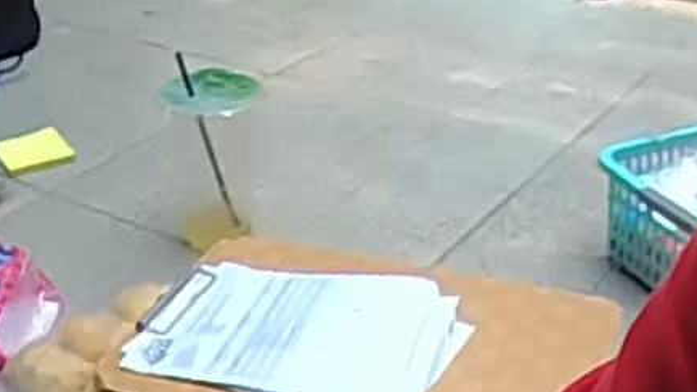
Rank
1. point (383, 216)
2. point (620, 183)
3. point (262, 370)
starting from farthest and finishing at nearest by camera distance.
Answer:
point (383, 216), point (620, 183), point (262, 370)

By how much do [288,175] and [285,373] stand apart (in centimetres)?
48.8

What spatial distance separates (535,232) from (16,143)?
1.849ft

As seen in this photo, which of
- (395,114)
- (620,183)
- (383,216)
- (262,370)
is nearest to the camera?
(262,370)

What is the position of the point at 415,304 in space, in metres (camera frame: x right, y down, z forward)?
(0.049, 0.081, 0.778)

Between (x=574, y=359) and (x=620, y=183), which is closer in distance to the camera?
(x=574, y=359)

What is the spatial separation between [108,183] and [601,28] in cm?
86.0

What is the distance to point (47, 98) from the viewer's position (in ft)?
4.04

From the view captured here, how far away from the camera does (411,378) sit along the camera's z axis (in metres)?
0.71

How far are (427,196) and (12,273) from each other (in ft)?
1.52

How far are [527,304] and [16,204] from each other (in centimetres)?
53.7

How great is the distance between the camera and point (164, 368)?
2.341 feet

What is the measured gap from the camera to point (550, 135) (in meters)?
1.26

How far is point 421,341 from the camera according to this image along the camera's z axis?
2.407ft

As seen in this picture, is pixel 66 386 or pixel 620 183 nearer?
pixel 66 386

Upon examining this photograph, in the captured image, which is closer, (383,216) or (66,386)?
(66,386)

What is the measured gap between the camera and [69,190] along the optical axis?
1055 mm

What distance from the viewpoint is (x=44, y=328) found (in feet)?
2.73

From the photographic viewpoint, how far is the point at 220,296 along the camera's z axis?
0.80 meters

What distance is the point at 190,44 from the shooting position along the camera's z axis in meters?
1.54

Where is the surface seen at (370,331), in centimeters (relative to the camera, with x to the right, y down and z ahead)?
(1.5, 9.7, 73.9)

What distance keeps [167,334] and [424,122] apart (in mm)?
582

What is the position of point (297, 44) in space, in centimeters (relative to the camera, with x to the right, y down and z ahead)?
(-7.4, -21.6, 150.8)
